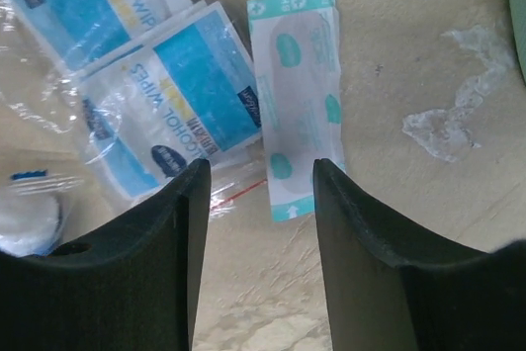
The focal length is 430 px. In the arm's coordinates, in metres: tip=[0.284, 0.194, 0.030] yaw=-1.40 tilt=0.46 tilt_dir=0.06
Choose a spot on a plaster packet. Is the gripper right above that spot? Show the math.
Plaster packet: pixel (294, 17)
Spot straight below the gripper: (260, 154)
Offset right in the image ≈ 0.012 m
Offset up in the image ≈ 0.050 m
Image right, in the arm's axes = (cos(yaw), sin(yaw)) = (cos(-1.40), sin(-1.40)) = (0.170, -0.985)
Image up, in the arm's axes = (-sin(yaw), cos(yaw)) = (0.985, 0.170)
Move = offset right * image right + offset up * image up = 0.012 * (0.170, -0.985) + 0.050 * (0.985, 0.170) = (0.051, -0.003) m
New position = tip + move = (0.284, 0.194) + (0.051, -0.003) = (0.335, 0.191) m
Distance to move = sqrt(0.051^2 + (-0.003)^2) = 0.051 m
Lined up (within 0.02 m)? 0.051 >= 0.02, so no
